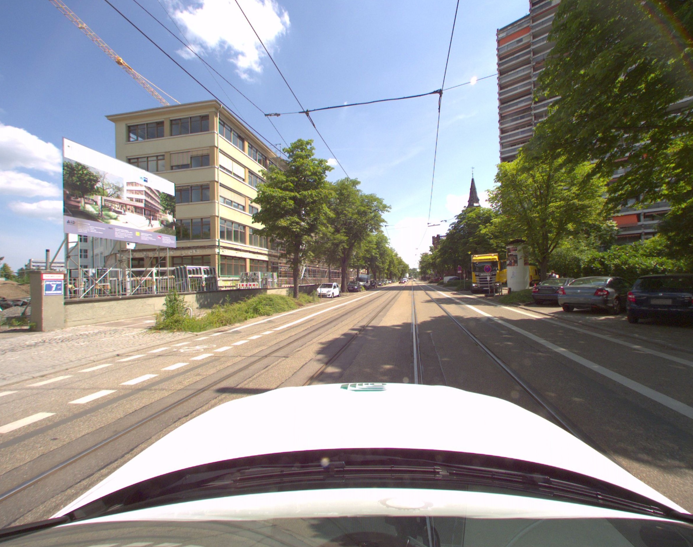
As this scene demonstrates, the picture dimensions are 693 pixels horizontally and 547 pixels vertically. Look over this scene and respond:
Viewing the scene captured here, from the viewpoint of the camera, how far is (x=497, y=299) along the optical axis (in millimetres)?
18683

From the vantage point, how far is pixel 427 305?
15762 millimetres

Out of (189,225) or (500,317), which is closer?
(500,317)

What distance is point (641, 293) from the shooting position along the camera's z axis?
7.91 meters

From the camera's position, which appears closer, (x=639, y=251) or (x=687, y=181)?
(x=687, y=181)

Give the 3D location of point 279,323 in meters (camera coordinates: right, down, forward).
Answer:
(-2.58, 1.93, 11.20)

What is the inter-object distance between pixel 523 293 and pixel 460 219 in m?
25.3

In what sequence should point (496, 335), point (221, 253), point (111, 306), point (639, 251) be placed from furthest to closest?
point (221, 253)
point (639, 251)
point (111, 306)
point (496, 335)

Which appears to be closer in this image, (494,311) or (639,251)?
(494,311)

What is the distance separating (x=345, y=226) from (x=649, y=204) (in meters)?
25.7

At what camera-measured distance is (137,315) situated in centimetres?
1292

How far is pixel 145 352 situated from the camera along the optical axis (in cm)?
713

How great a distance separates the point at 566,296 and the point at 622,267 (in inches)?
388

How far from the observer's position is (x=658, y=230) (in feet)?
41.9

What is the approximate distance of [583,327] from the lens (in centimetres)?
831

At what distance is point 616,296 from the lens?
10.3 m

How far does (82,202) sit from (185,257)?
77.1 feet

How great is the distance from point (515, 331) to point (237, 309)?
35.9 ft

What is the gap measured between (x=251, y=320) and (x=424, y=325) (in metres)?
7.65

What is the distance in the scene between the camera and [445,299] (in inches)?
796

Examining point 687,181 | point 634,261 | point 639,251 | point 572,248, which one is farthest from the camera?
point 572,248

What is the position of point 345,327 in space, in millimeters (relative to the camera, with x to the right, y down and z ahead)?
(-30, 1727, 9081)

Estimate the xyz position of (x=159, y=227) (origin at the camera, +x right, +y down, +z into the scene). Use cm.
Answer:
(-941, -227, 1483)
